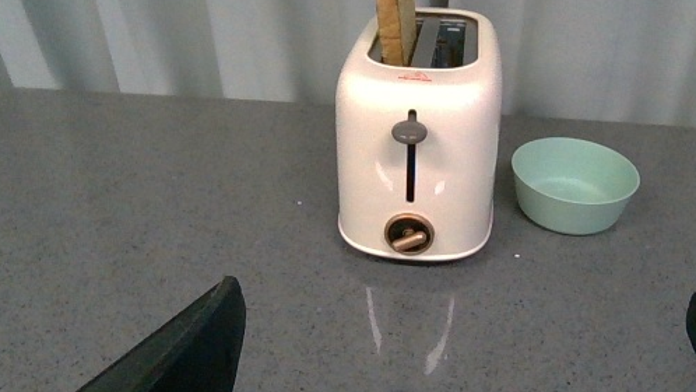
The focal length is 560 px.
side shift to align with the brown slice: Left: 0.8 in
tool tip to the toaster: 11.1 in
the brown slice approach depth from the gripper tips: 14.4 in
